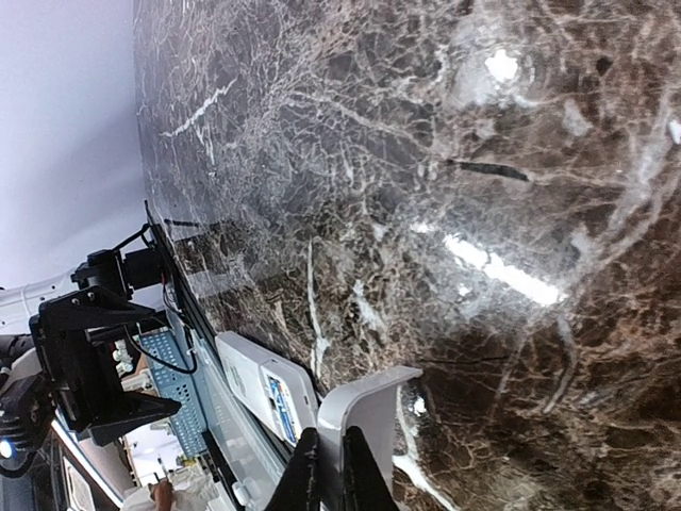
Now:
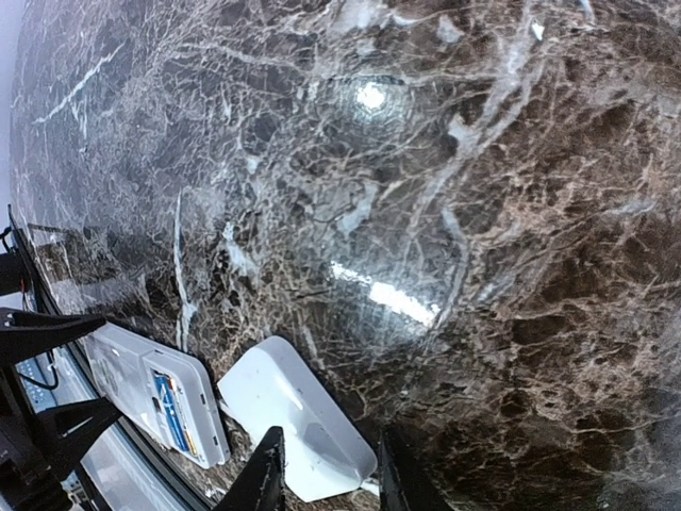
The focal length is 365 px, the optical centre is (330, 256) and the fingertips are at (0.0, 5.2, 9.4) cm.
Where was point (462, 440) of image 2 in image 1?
[548, 506]
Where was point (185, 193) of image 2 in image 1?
[316, 242]
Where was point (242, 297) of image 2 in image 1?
[371, 347]
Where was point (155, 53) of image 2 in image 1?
[269, 96]
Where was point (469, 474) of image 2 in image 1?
out of view
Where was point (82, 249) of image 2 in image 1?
[220, 262]
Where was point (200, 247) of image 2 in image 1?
[333, 294]
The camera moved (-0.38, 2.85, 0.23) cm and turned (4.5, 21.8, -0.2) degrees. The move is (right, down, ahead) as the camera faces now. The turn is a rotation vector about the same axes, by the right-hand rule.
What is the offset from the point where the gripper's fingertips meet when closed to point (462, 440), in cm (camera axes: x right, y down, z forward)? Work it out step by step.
Match in image 1: (548, 506)
Lens distortion: too large to triangulate
Depth by eye ≈ 8.1 cm
Right of the camera ≈ 3.4 cm
Down from the camera ≈ 4.7 cm
Offset = (right, down, depth) − fingertips = (3.4, 4.7, 8.1) − (0.0, 5.2, 9.4) = (3.4, -0.5, -1.3) cm
Between the fingers? maybe
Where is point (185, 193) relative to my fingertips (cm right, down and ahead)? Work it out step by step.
Match in image 1: (316, 242)
Lens distortion: small
Without the rotation = (316, 242) rotated by (-4.5, -21.8, 0.2) degrees = (167, 271)
Parallax in y = 271 − 193 = 78 px
Pixels from centre = 271 − 256 = 15 px
Depth = (focal length × move down − pixels from centre × move ahead) / parallax = (365 × 2.85 − 15 × 0.23) / 78 = (1040.25 − 3.45) / 78 = 1036.8 / 78 = 13.3 cm
Right of the camera ≈ -5.6 cm
Down from the camera ≈ -2.5 cm
Offset = (right, down, depth) − fingertips = (-5.6, -2.5, 13.3) − (0.0, 5.2, 9.4) = (-5.6, -7.7, 3.9) cm
Between the fingers? no
